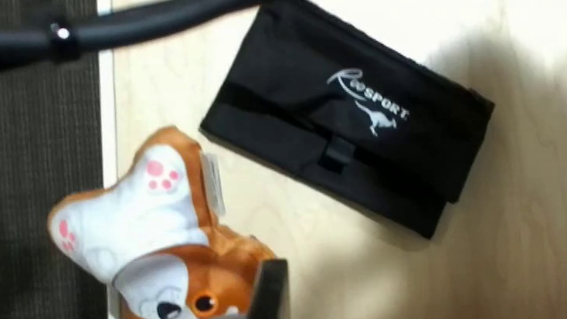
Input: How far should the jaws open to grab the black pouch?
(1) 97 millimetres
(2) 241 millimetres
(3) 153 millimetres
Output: (1)
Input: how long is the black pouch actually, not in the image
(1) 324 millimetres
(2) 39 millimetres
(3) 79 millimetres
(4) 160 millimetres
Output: (4)
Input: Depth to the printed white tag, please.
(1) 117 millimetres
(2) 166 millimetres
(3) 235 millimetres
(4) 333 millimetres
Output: (4)
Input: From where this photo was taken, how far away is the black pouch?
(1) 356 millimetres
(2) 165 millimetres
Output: (1)
